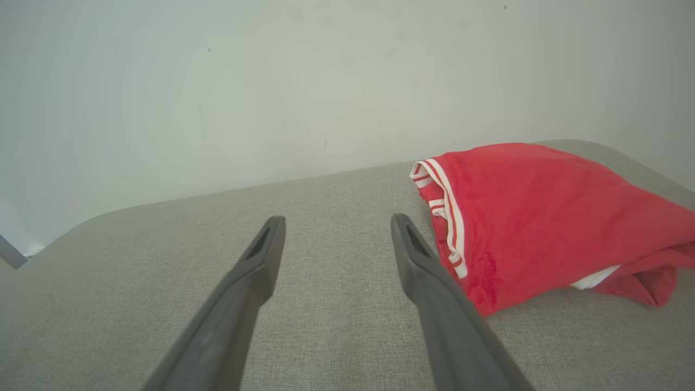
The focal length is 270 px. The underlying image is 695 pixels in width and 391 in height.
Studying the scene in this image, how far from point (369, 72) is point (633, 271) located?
0.49 meters

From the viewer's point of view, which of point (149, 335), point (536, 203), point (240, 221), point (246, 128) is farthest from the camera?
point (246, 128)

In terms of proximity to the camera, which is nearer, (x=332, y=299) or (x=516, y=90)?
(x=332, y=299)

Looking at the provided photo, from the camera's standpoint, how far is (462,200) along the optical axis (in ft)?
0.77

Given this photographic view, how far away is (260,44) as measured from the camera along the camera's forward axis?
52.3 centimetres

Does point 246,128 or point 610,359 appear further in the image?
point 246,128

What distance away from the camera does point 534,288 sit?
0.602 feet

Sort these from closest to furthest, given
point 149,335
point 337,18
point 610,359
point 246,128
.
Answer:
point 610,359, point 149,335, point 337,18, point 246,128

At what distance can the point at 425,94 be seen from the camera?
551mm

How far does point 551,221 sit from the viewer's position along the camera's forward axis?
0.20 metres

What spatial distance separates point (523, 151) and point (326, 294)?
0.765ft

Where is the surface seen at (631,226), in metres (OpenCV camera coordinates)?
(0.201, 0.023, 0.179)

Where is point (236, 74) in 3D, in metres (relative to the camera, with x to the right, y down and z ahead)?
(-0.229, -0.252, 0.556)

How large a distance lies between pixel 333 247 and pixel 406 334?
0.398 feet

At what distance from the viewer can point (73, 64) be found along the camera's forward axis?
1.856ft

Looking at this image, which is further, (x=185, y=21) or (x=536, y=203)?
(x=185, y=21)

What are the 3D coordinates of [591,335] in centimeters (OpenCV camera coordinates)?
(17.2, 9.8, 17.8)

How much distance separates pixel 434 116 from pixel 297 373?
53.1cm

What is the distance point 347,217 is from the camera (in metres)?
0.34

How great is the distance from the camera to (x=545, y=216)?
20.5cm

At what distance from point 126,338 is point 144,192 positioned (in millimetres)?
613

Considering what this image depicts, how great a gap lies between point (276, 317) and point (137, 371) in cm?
12.9

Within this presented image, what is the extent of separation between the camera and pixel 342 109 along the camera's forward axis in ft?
1.90
